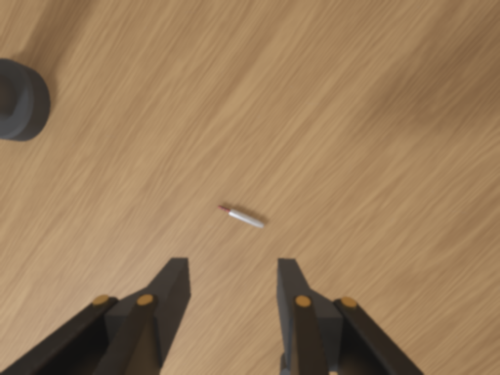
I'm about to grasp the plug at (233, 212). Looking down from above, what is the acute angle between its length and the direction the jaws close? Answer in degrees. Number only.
22

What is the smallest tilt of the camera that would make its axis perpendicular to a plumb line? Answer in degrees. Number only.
79

